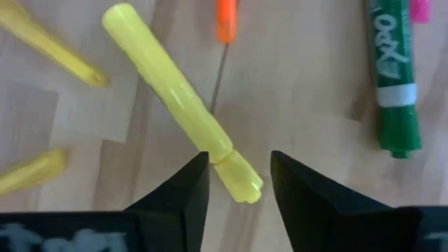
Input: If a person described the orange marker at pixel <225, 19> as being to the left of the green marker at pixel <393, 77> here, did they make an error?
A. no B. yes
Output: A.
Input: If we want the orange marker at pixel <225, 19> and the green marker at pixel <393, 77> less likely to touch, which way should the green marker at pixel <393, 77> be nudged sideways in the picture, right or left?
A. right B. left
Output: A.
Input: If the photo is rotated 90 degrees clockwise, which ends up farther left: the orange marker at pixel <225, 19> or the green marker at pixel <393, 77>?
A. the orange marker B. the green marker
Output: B.
